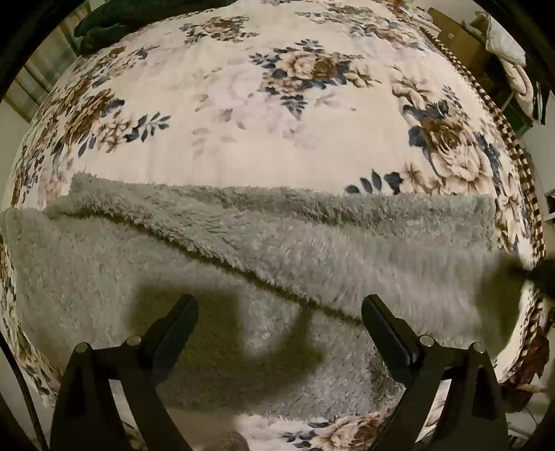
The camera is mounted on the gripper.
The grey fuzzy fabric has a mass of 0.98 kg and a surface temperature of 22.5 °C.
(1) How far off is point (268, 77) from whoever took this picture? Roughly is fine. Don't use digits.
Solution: Twenty-six centimetres
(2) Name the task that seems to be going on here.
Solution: Folding a garment on a bed
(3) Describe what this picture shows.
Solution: A grey fuzzy garment is spread out on a cream bedspread with brown flowers and dark leaves, with two black gripper fingers in the foreground.
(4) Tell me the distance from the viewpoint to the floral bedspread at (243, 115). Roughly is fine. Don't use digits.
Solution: Twenty-four centimetres
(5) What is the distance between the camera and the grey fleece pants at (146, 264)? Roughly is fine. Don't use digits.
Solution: Nineteen centimetres
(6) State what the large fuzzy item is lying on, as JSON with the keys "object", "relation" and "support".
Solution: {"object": "grey fuzzy garment", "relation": "on", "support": "floral bedspread"}
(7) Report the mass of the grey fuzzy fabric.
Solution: The grey fuzzy fabric has a mass of 0.98 kg.
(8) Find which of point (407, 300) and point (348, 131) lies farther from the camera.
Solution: Point (348, 131)
